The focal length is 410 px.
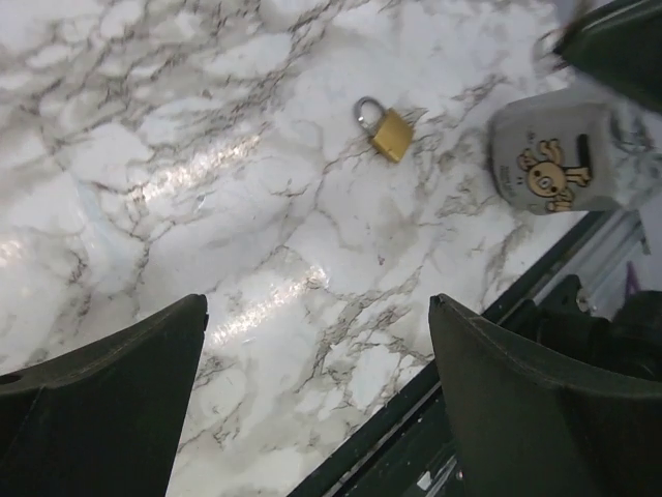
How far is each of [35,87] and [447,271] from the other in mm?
338

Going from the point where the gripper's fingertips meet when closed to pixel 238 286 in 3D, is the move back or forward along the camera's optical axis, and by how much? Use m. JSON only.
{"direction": "forward", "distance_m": 0.127}

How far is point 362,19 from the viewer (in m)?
0.35

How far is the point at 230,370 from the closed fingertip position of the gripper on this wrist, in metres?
0.15

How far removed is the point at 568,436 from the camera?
0.204ft

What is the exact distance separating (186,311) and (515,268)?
1.320 feet

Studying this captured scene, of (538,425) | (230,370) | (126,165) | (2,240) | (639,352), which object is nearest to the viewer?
(538,425)

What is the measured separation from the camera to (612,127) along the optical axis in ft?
1.08

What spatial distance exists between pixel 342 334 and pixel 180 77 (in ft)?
0.71

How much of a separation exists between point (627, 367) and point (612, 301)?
25.7 centimetres

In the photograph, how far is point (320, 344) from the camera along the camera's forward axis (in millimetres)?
309

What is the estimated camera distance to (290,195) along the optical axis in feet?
0.99

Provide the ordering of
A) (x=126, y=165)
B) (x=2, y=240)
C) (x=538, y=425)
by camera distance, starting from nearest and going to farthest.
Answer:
(x=538, y=425) < (x=2, y=240) < (x=126, y=165)

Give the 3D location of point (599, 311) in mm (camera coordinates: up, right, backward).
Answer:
(-78, 357, -540)

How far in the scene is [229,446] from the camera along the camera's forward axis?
10.55 inches

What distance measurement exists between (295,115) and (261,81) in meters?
0.03

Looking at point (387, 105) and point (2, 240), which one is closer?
point (2, 240)

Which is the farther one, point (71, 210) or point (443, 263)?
point (443, 263)

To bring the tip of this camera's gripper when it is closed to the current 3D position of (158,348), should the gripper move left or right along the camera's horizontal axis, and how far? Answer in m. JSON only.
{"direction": "left", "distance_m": 0.041}

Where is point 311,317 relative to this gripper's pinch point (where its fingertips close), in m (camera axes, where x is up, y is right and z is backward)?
(-0.029, -0.010, -0.157)

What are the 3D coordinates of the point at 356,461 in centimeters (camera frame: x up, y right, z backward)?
(-16.7, 1.8, -32.4)

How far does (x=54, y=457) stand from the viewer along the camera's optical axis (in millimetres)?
70

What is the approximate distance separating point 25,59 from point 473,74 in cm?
38.4

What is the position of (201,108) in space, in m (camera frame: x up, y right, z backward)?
(0.096, -0.088, -0.268)

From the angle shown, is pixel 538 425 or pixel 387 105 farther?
pixel 387 105

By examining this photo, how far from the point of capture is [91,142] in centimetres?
23.2

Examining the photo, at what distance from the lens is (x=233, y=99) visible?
280mm
